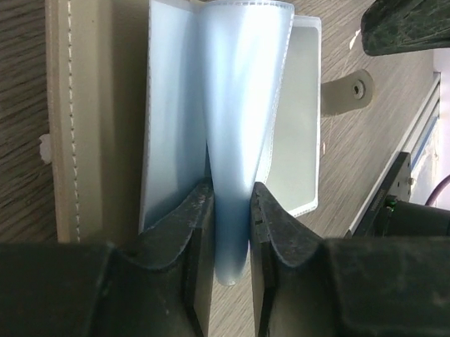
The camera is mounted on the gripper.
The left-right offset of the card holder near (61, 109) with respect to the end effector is 0.041 meters to the left.
